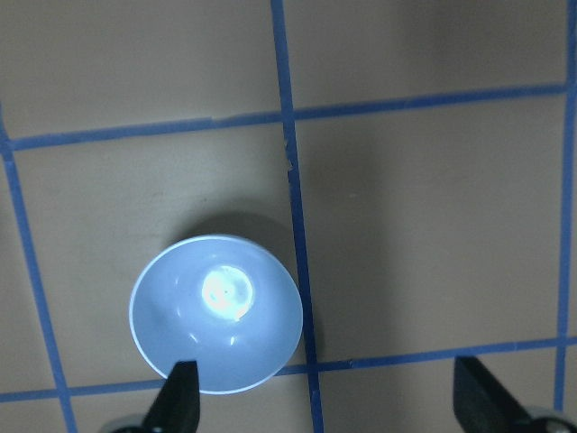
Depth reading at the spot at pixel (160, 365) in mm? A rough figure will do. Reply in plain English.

It's roughly 341 mm from the lens.

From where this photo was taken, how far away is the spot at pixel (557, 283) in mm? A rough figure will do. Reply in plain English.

I'd say 388 mm.

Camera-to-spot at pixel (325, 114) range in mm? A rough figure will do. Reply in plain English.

It's about 350 mm away.

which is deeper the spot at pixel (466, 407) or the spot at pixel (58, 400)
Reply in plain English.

The more distant is the spot at pixel (58, 400).

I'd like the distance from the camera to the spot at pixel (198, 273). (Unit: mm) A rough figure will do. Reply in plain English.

372 mm, roughly.

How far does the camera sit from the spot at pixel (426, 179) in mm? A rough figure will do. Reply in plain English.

Roughly 364 mm from the viewpoint.

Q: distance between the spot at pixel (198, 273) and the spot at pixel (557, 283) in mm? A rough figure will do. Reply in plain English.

roughly 330 mm

